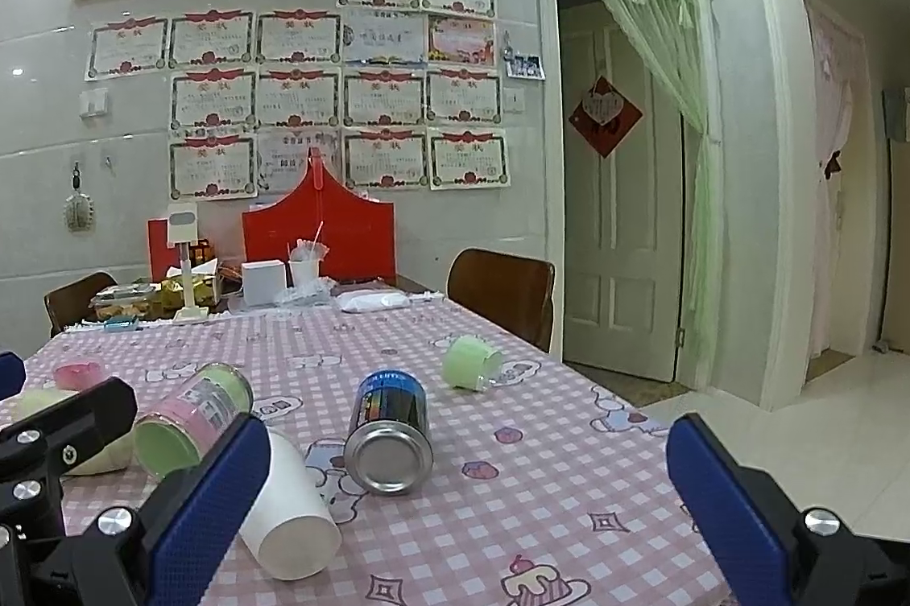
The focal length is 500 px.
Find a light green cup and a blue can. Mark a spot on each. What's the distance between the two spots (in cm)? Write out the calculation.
Light green cup: pixel (470, 363), depth ≈ 53.1 cm
Blue can: pixel (386, 450), depth ≈ 33.3 cm
Difference across the image ≈ 6.8 cm
Depth difference = 53.1 - 33.3 = 19.8 cm
Distance = √(difference across the image² + depth difference²) = √(6.8² + 19.8²) = 20.9 cm
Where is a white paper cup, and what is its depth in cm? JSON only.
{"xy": [291, 537], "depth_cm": 23.9}
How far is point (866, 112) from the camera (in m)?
2.130
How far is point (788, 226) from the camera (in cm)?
178.6
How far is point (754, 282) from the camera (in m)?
1.973
